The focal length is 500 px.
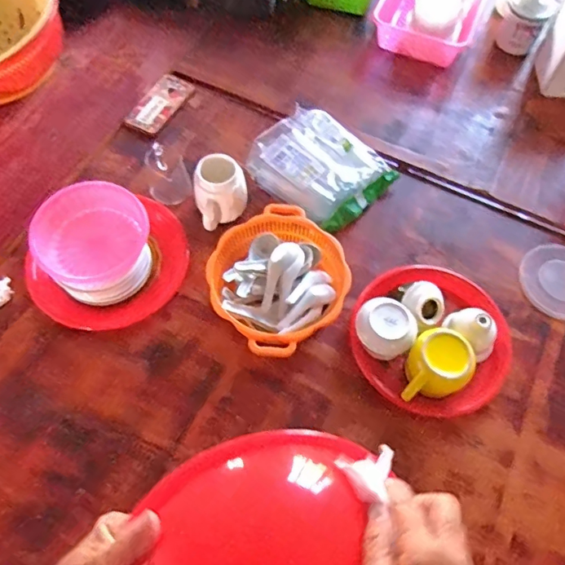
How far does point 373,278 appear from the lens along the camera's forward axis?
33.56 inches

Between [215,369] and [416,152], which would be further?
[416,152]

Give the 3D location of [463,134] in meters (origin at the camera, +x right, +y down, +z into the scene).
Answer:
(0.371, -0.303, 1.020)

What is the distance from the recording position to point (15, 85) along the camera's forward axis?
99.8 centimetres

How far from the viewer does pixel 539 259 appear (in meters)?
0.88

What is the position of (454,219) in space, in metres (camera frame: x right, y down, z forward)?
(0.318, -0.115, 0.915)

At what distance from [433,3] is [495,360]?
785 millimetres

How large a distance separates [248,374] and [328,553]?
16.72 inches

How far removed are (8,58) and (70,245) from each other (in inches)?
16.79

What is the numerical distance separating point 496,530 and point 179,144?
0.85 meters

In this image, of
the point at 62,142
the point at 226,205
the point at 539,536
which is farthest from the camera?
the point at 62,142

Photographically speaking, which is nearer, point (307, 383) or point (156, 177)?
point (307, 383)

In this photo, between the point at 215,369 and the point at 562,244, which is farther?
the point at 562,244

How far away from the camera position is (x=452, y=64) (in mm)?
1084

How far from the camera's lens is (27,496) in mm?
713

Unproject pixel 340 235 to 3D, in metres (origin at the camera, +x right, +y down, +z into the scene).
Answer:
(0.104, -0.084, 0.892)

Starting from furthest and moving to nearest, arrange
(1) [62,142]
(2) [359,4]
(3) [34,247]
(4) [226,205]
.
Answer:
(2) [359,4] > (1) [62,142] > (4) [226,205] > (3) [34,247]

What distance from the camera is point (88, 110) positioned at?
1.04m

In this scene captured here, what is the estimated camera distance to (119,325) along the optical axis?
816 mm

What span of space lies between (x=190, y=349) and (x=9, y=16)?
0.80 m

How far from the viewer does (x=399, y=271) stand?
836 millimetres

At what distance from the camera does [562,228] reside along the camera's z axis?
88.5cm

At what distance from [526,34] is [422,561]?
44.72 inches
